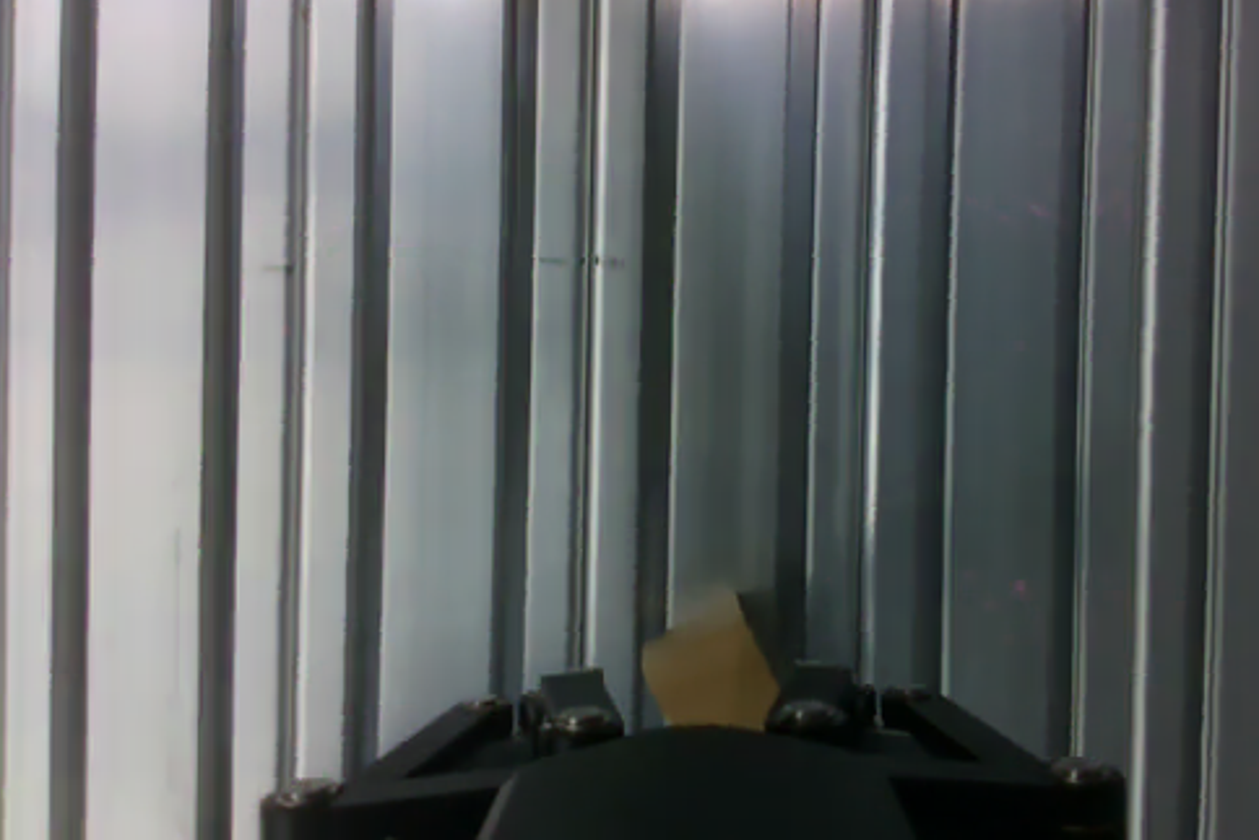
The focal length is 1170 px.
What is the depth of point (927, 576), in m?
0.335
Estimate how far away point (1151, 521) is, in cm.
33.7
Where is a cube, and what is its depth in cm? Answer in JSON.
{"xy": [708, 667], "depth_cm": 31.0}
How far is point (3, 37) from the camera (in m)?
0.322
